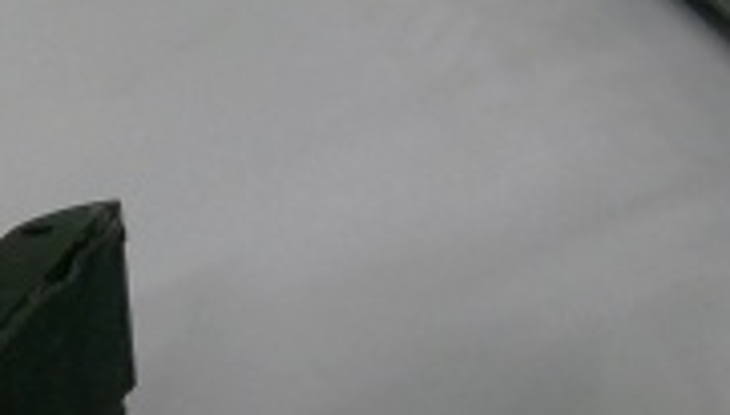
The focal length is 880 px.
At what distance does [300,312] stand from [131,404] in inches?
1.10

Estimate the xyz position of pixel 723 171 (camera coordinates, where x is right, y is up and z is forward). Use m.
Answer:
(0.060, 0.006, 0.147)

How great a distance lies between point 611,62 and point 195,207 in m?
0.08

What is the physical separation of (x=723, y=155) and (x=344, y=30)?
73mm

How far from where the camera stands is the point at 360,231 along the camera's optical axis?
142mm

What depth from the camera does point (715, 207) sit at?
0.468ft

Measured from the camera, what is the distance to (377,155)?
0.496ft

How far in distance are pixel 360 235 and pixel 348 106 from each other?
0.03 m

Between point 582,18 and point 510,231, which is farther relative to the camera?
point 582,18

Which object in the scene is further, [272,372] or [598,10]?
[598,10]

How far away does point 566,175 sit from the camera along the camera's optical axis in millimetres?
148

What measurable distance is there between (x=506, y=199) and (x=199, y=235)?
0.05m

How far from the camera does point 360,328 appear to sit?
0.13m

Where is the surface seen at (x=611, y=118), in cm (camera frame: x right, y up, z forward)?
(4.3, 1.6, 15.5)

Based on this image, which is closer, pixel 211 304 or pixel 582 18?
pixel 211 304

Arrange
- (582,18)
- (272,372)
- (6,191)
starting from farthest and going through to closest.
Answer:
(582,18), (6,191), (272,372)

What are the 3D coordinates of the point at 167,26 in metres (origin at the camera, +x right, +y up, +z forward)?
(-0.039, 0.036, 0.172)

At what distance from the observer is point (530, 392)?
0.12 meters

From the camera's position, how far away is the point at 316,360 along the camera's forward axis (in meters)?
0.13

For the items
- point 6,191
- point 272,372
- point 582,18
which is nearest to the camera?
point 272,372

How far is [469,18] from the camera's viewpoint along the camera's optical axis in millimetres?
172

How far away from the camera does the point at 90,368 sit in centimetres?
8.3

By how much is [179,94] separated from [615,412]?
9.3cm
